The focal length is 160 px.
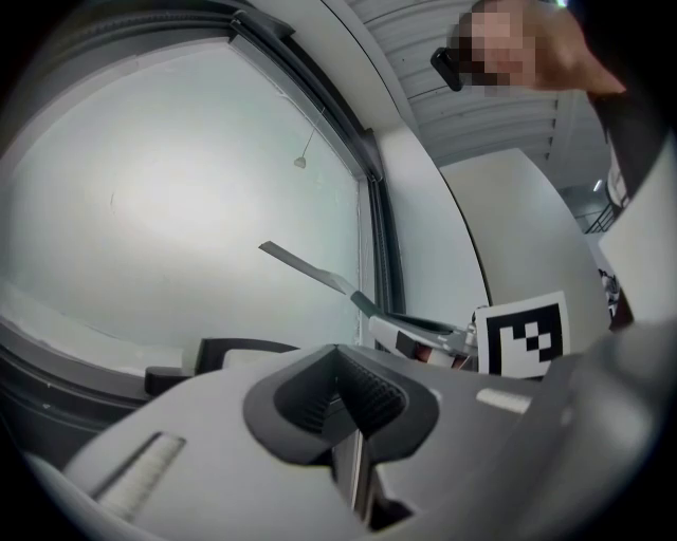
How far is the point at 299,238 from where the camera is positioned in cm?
30.2

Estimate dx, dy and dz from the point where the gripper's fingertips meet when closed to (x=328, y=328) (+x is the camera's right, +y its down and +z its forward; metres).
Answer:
(-0.029, 0.068, 0.209)

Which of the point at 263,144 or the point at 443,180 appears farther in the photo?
the point at 443,180

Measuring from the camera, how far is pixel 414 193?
0.581m

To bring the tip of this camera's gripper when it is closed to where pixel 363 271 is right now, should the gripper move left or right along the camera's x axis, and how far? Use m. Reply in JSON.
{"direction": "right", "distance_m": 0.068}

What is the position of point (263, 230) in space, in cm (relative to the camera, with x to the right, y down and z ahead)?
(-11.8, -6.1, 23.4)

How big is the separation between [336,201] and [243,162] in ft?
0.972

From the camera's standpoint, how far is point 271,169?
266mm

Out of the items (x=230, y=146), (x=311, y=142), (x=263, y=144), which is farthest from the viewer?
(x=311, y=142)

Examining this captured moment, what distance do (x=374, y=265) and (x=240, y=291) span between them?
14.67 inches

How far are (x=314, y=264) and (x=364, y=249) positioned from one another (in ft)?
0.784

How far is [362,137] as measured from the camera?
935mm

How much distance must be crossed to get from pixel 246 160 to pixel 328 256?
0.256 m

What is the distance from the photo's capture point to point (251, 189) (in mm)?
224

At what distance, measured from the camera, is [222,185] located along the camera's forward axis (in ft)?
0.599

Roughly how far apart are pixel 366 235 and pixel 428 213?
9.67 inches

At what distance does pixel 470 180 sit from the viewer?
0.458 meters

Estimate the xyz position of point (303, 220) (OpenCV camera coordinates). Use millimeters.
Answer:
(-74, -103, 320)

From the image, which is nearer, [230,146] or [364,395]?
[364,395]

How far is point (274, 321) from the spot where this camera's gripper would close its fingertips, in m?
0.151

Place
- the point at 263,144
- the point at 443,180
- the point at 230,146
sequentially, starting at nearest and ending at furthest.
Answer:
the point at 230,146 → the point at 263,144 → the point at 443,180

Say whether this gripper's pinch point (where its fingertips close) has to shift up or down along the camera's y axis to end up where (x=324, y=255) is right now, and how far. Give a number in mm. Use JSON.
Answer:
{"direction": "up", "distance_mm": 87}

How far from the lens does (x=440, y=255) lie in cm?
44.7

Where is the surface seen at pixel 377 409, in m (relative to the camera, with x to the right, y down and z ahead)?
(0.020, 0.072, 0.065)

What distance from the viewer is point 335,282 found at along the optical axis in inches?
10.07

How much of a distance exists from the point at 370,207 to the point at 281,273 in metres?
0.452
